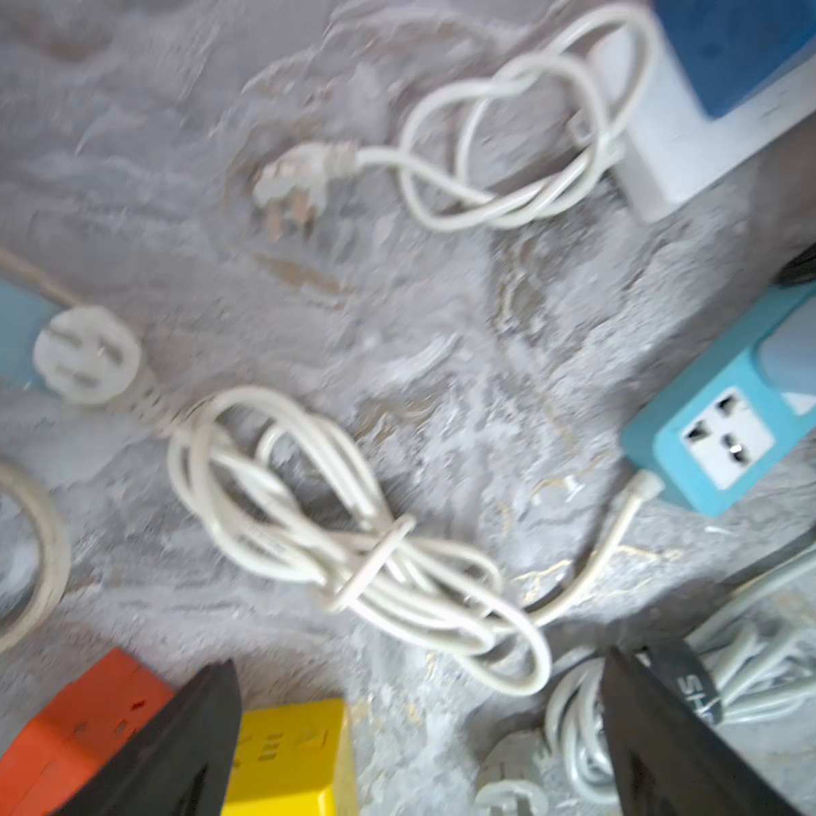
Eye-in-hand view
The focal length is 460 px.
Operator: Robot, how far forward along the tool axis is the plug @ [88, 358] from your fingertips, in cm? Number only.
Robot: 10.1
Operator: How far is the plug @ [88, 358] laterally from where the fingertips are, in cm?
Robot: left 12.4
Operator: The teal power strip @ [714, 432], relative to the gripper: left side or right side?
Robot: right
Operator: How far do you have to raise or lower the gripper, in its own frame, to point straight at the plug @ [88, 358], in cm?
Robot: up 2.9
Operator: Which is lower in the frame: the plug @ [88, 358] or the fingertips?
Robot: The fingertips
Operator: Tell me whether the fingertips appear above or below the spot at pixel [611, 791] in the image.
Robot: Above
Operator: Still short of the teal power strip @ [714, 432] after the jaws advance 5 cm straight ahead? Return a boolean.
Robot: True
